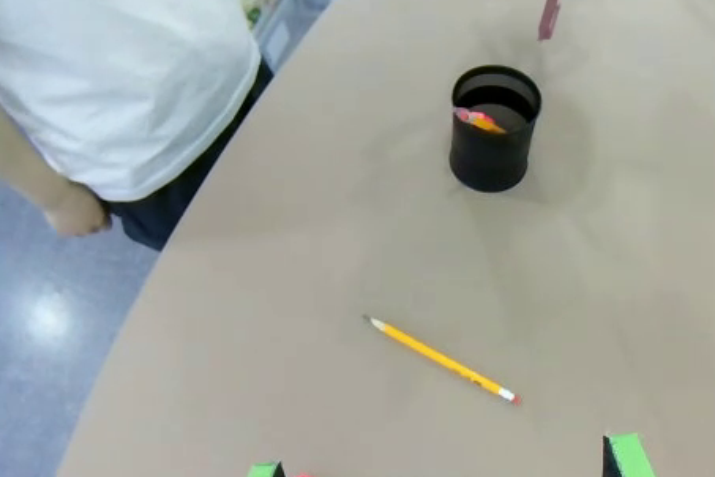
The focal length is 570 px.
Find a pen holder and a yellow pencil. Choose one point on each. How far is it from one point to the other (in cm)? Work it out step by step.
Pen holder: at (486, 158), depth ~ 52.4 cm
Yellow pencil: at (389, 330), depth ~ 51.8 cm
Gap in the image plane ~ 18.4 cm
Depth gap = 52.4 - 51.8 = 0.6 cm
Distance = sqrt(gap in the image plane**2 + depth gap**2) = sqrt(18.4**2 + 0.6**2) = 18.4 cm
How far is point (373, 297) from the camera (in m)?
0.54
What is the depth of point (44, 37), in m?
0.45
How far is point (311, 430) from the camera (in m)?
0.49
